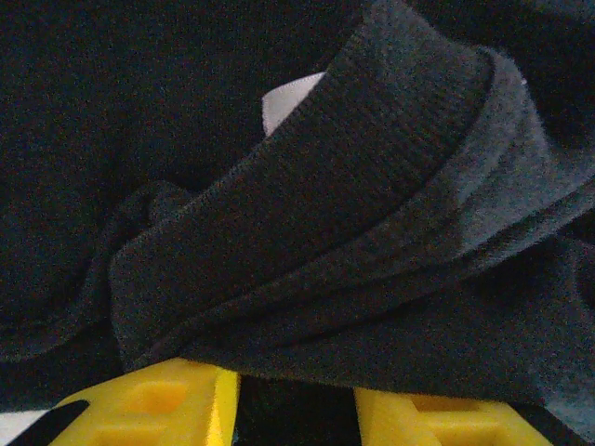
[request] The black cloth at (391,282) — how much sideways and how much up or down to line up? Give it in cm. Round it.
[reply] right by 2 centimeters, then up by 3 centimeters
